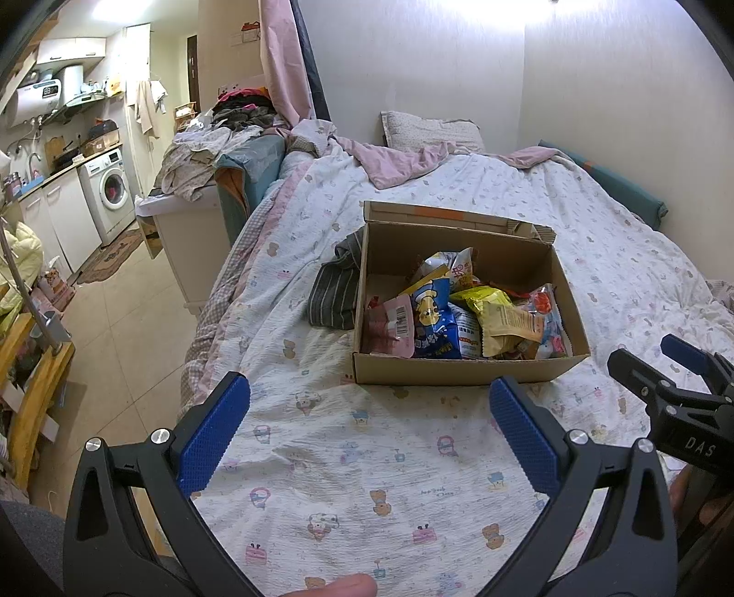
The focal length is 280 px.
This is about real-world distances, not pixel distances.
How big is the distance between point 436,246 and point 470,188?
1.744ft

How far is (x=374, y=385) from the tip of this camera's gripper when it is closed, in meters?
0.205

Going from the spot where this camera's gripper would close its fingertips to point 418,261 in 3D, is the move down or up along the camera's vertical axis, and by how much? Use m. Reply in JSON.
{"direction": "up", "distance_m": 0.084}

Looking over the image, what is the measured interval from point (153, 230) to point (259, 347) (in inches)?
29.84

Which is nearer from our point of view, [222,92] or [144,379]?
[144,379]

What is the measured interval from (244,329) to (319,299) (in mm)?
121

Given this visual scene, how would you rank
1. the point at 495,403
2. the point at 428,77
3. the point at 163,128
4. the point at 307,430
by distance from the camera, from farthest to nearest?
the point at 163,128 > the point at 428,77 > the point at 307,430 > the point at 495,403

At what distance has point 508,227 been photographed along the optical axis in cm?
51.7

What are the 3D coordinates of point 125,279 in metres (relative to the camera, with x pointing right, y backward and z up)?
(-1.561, -1.311, 0.095)

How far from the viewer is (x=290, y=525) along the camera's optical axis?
0.620 feet

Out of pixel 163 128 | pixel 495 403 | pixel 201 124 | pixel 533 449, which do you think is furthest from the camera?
pixel 163 128

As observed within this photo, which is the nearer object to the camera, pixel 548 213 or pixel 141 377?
pixel 548 213

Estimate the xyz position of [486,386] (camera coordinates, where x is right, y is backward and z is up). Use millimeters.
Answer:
(147, -321, -115)

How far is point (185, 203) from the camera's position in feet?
2.183

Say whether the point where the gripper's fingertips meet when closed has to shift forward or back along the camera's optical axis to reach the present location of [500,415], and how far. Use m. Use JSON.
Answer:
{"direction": "back", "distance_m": 0.039}

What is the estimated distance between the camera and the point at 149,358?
896 millimetres

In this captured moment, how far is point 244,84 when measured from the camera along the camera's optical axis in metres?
1.007

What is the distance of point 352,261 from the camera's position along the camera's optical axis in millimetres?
428

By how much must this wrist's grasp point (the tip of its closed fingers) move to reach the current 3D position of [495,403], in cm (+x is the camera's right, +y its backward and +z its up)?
(5.0, 3.3, -0.8)

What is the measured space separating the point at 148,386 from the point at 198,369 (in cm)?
74.7

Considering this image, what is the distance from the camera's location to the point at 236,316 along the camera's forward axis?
39.0 centimetres

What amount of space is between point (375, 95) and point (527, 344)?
64.94 inches

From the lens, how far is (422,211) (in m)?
0.523

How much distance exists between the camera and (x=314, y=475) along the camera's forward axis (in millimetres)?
234

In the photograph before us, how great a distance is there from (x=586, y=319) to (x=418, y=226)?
0.355m

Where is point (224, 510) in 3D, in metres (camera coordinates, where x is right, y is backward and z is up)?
(-0.140, -0.187, -0.209)

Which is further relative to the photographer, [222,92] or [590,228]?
[222,92]
